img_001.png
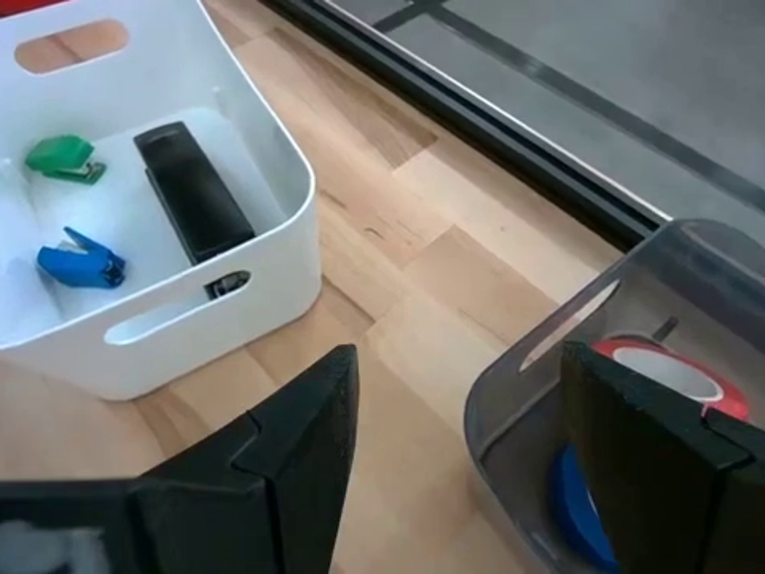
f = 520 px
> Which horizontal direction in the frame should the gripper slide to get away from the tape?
left
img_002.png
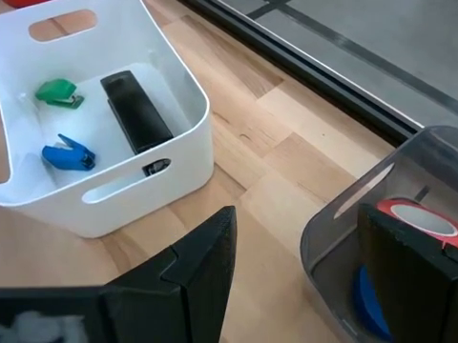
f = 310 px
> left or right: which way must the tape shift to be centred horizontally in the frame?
left
